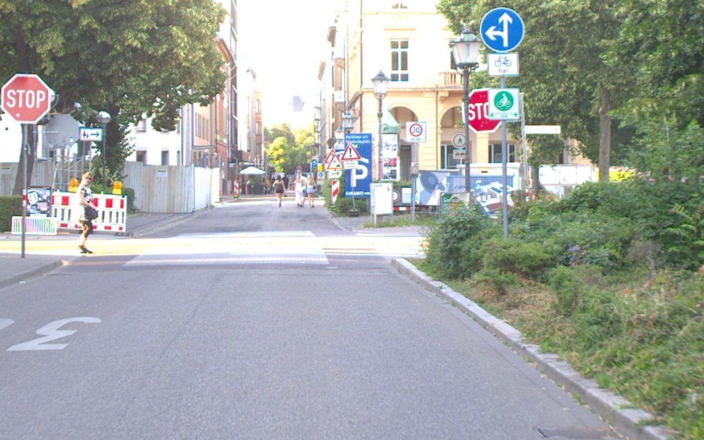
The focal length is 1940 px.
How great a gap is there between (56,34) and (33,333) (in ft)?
139

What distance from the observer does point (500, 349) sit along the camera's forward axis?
1776cm

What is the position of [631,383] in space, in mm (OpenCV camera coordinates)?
(1955, 1136, 13594)

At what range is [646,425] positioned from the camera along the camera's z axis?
38.8ft

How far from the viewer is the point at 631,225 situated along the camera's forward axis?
87.4 ft

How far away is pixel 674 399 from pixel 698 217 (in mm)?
10157

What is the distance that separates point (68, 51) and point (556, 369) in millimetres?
40950

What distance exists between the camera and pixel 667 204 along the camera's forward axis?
873 inches

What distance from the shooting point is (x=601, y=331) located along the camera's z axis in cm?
1514

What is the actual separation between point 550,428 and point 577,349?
3.99 m

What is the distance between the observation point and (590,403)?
1371 cm

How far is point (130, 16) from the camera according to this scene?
53194 mm

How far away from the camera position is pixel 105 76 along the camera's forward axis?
5460 cm

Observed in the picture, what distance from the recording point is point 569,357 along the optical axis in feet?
53.1

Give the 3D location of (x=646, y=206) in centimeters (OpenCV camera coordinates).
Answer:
(414, -19, 2728)

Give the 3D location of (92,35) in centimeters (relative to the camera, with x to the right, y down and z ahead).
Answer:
(-718, -508, 5341)

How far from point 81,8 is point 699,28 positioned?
3008 centimetres
